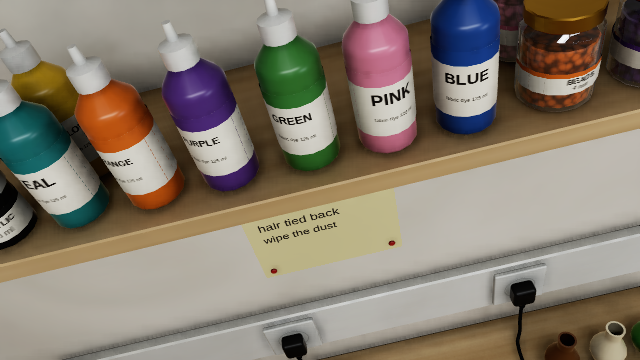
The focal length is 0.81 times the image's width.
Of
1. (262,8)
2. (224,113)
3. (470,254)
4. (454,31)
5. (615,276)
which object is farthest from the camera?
(615,276)

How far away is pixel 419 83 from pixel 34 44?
36.0 cm

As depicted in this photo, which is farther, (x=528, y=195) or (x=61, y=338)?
(x=61, y=338)

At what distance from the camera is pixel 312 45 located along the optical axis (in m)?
0.35

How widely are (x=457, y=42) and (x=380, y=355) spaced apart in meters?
0.75

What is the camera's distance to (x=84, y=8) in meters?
0.47

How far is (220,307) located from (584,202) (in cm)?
57.6

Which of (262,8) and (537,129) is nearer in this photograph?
(537,129)

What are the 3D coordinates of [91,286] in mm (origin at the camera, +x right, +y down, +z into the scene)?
(-328, 153, 746)

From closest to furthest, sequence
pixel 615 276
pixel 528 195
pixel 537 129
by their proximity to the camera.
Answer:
pixel 537 129 → pixel 528 195 → pixel 615 276

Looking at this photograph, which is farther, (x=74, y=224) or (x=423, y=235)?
(x=423, y=235)

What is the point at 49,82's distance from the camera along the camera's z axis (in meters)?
0.39

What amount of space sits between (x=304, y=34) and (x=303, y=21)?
14 millimetres

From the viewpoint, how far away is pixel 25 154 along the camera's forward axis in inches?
13.98

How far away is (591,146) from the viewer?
0.69 metres

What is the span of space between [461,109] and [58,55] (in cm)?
38.1

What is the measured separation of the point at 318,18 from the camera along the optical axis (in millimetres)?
510

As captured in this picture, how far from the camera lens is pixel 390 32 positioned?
1.103ft

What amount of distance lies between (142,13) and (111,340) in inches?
22.83

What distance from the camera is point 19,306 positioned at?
755 mm

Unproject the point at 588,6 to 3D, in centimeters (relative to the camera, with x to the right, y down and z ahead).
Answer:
(17.9, -11.5, 34.6)

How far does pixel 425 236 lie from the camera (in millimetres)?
771

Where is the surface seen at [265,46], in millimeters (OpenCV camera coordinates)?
(-36, -88, 343)
